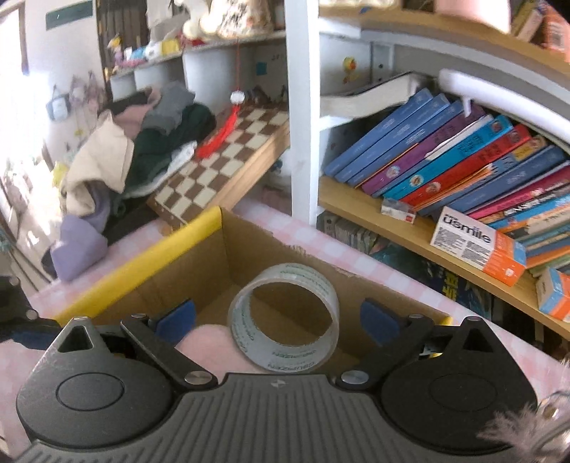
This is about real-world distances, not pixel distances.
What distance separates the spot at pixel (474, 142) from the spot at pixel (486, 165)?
about 34mm
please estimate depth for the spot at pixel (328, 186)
about 445mm
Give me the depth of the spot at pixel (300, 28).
about 257mm
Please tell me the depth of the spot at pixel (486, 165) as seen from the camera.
about 259mm
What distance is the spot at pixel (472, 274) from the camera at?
about 279mm
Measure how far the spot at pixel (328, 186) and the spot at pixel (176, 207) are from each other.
about 253mm
